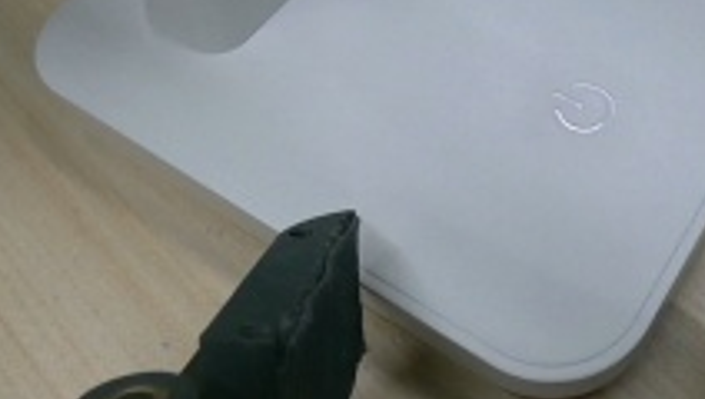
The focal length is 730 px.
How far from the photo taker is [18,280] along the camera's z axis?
13.8 cm

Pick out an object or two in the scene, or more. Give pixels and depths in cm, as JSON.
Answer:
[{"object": "power symbol", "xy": [583, 111], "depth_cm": 10.9}]

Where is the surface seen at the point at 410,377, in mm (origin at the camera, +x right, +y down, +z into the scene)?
(9, 28, 113)

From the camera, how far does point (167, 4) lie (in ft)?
0.45

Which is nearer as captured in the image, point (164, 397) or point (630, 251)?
point (164, 397)

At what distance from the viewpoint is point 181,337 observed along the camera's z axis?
0.12m

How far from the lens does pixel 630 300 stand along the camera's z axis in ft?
0.32

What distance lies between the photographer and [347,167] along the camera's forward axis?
11.3 centimetres

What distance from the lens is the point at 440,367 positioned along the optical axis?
0.11 metres

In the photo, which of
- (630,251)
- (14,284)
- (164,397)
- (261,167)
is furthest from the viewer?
(14,284)

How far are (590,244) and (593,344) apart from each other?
17mm

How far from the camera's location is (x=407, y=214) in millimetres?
104

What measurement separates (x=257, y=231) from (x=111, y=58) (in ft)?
0.17

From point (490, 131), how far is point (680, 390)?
49mm

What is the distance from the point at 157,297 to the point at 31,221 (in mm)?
32

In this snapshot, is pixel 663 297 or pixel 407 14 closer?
pixel 663 297

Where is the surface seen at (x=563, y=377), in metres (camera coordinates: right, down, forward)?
(0.031, 0.026, 0.101)

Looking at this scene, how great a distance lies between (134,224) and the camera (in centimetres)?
13.9
